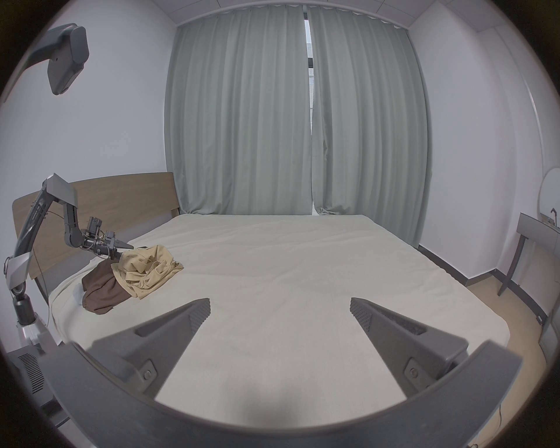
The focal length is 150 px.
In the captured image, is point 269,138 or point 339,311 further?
point 269,138

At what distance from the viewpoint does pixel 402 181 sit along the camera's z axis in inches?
48.53

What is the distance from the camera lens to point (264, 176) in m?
1.380

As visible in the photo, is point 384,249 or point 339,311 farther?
point 384,249

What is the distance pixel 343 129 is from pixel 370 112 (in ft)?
1.169

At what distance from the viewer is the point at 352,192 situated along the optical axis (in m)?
1.362

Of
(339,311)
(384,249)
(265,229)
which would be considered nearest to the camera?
(339,311)

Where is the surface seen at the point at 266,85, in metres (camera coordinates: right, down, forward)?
(-0.124, -1.284, 1.083)

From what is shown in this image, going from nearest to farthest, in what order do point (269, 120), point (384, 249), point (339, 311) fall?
point (339, 311), point (384, 249), point (269, 120)

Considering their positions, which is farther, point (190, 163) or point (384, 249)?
point (190, 163)

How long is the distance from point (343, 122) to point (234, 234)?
1.305 m

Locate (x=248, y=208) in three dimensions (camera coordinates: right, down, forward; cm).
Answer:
(-31.3, -16.8, 151.3)

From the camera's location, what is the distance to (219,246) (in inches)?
32.06

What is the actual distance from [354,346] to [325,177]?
133.7cm

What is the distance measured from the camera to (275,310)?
405mm

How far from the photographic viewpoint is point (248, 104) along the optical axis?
3.828 ft

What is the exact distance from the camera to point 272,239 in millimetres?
898

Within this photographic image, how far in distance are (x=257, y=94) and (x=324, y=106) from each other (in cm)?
61.9

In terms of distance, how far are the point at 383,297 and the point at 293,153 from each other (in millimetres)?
1265

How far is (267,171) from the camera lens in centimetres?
136.5

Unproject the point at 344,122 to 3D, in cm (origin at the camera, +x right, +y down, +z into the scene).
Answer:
(57.7, -91.0, 112.8)

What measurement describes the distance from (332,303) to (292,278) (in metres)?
0.178

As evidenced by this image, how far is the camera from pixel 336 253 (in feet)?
2.372
